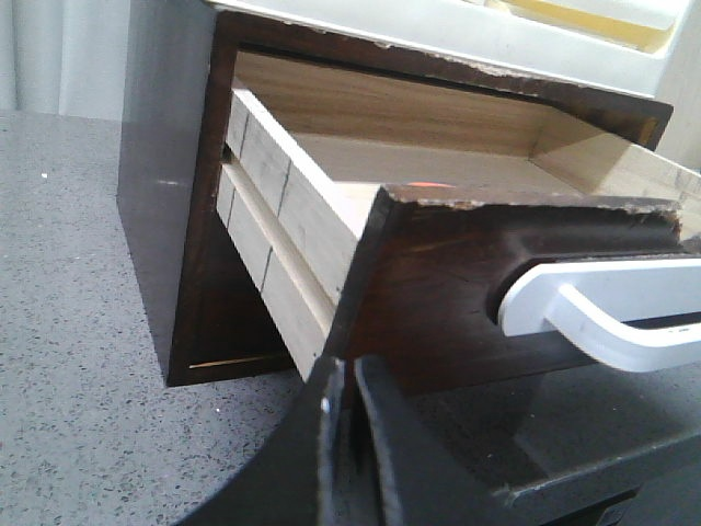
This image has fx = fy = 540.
Point (451, 174) has a depth from the camera of 39.1 cm.
In the depth comparison of point (420, 362) and point (45, 318), the closer one is point (420, 362).
Measured in 3D, the distance from point (314, 216) to the drawer at (438, 275) is 4.5 cm.
The camera depth at the drawer at (438, 275) is 15.9 cm.
Seen from the camera, point (452, 320) lies at a depth of 17.4 cm.
The distance of point (420, 362) from point (45, 318) is about 27.3 cm.
Point (173, 458) sits 27.6 cm from the camera.
